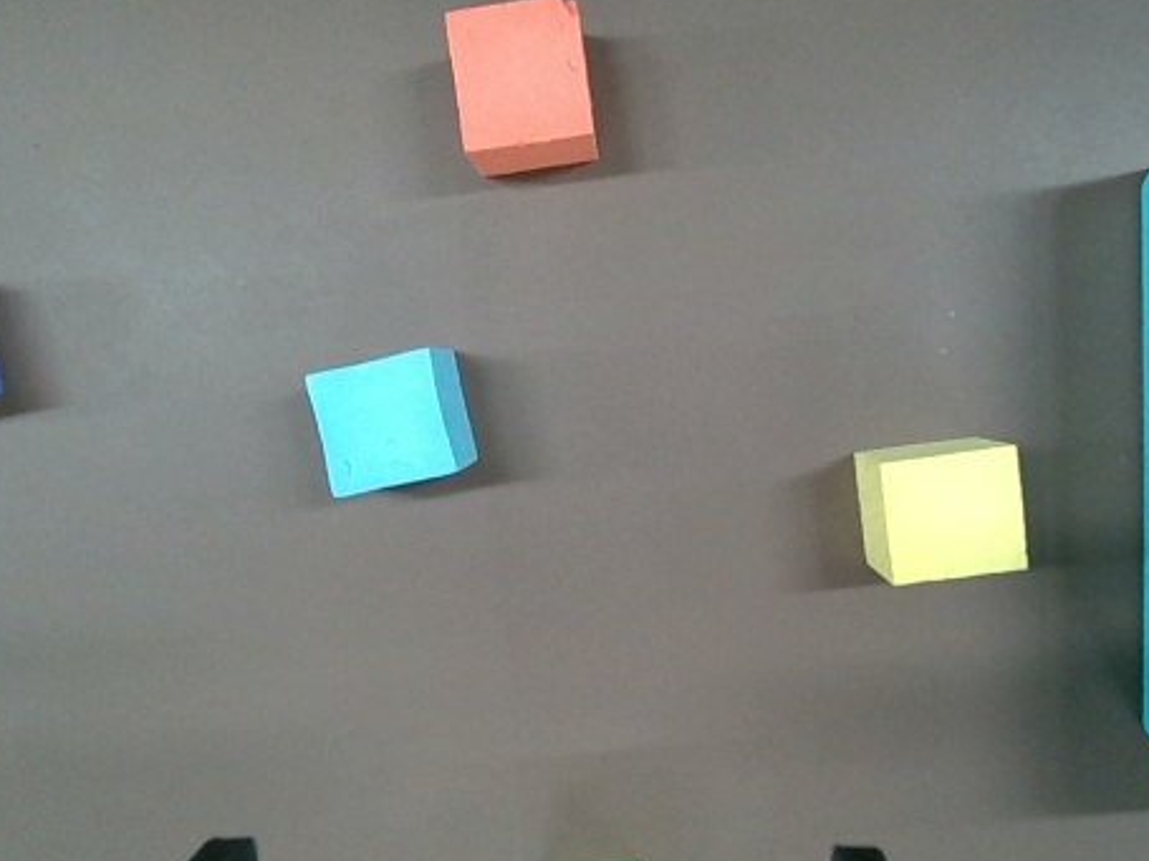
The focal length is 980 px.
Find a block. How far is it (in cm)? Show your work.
Pixel: (518, 59)
Edges: (458, 95), (586, 76)
Apparent size = √((586 − 458)² + (95 − 76)²) = 129 px
True size ≈ 5.8 cm
Distance from the camera = focal length × true size ÷ apparent size = 980 × 5.8 ÷ 129 = 44.1 cm
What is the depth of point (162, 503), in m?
0.53
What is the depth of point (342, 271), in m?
0.51
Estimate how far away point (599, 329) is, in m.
0.51
